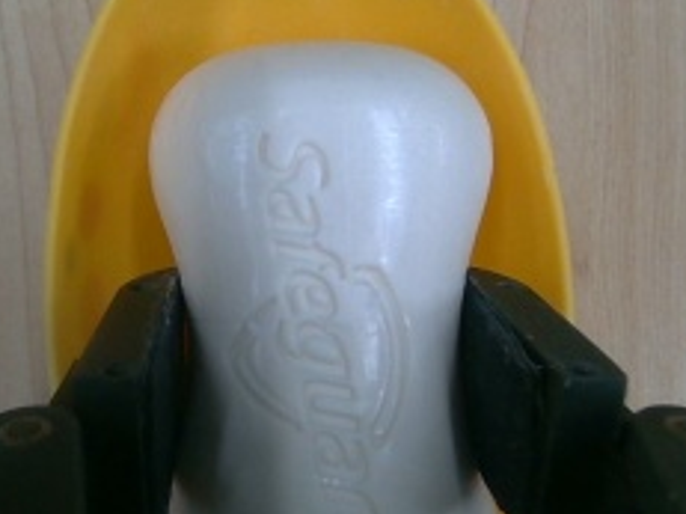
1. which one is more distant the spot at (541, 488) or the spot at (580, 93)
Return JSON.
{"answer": "spot at (580, 93)"}
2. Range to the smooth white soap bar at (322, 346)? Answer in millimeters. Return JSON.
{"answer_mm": 79}
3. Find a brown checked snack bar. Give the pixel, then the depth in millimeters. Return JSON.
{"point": null, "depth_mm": null}
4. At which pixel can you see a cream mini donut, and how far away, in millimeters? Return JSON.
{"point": null, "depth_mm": null}
